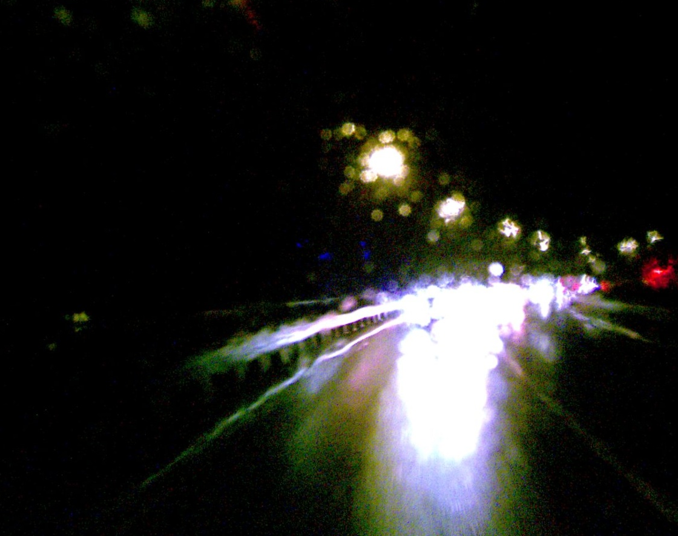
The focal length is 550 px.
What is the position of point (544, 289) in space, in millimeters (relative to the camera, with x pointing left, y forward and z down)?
(-27021, 70293, 2799)

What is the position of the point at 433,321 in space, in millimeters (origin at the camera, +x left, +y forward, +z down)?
(-3584, 20601, 2004)

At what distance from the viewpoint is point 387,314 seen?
26.0m

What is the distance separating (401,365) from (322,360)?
1.75 metres

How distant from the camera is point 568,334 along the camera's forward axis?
53.6 ft

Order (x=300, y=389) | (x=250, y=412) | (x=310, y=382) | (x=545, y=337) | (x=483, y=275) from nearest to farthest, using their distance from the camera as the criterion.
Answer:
(x=250, y=412)
(x=300, y=389)
(x=310, y=382)
(x=545, y=337)
(x=483, y=275)

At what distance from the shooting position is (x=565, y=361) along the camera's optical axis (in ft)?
35.3

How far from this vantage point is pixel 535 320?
75.4ft

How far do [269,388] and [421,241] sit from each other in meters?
69.9

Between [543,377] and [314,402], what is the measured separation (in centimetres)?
417

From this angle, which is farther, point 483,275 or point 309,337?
point 483,275

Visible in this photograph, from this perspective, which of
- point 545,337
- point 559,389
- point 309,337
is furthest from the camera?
point 545,337

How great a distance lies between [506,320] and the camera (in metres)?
23.6

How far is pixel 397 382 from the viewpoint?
9461mm

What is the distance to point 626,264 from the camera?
72950 mm

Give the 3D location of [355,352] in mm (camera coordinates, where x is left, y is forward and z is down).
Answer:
(-395, 13817, 2123)

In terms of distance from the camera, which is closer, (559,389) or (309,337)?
(559,389)

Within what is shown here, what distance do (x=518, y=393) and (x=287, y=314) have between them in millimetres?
13855

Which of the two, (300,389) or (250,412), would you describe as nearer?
(250,412)

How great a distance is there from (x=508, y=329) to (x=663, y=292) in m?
8.98

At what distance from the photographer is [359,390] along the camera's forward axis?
8773mm

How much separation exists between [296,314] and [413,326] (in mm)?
4634

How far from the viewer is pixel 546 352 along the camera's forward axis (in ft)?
41.7
